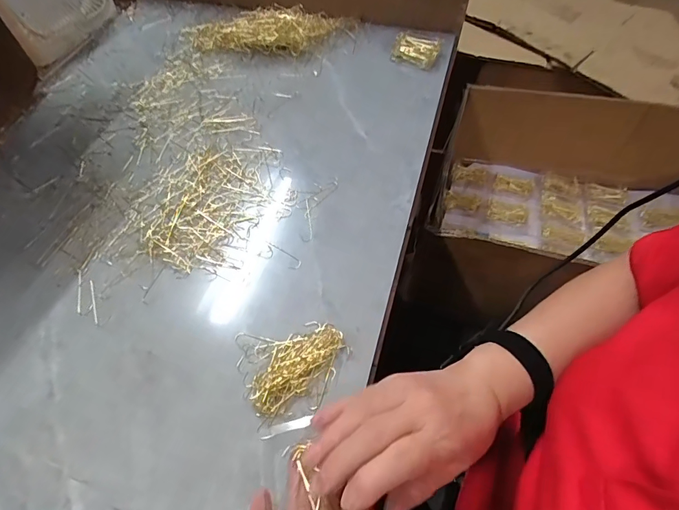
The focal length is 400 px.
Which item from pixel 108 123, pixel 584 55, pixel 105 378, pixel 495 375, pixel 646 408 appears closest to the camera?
pixel 646 408

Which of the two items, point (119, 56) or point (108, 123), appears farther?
point (119, 56)

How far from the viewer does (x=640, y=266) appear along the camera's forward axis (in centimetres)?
32.8

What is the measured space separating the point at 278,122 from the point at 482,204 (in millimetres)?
413

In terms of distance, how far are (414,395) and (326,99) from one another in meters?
0.461

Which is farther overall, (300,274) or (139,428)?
(300,274)

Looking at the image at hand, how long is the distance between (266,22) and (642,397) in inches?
26.15

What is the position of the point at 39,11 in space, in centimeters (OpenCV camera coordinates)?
(-50.4, -40.9, 67.8)

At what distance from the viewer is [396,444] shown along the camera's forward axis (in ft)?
0.806

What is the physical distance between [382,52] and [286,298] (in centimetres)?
45.2

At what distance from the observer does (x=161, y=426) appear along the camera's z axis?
339 millimetres

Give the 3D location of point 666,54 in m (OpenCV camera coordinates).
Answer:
(0.654, -0.402, 0.808)

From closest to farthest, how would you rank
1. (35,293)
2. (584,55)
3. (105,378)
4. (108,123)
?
(105,378)
(35,293)
(108,123)
(584,55)

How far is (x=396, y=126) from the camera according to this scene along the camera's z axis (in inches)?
20.83

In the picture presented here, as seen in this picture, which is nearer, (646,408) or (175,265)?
(646,408)

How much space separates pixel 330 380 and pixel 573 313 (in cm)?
21.8

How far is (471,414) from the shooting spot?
0.278 metres

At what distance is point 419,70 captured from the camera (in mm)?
617

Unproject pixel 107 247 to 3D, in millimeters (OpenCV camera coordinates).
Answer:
(-254, -8, 443)

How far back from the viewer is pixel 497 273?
565 mm

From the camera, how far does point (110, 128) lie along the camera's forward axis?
1.873 ft

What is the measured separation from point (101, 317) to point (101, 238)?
0.333 feet

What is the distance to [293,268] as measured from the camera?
1.377ft
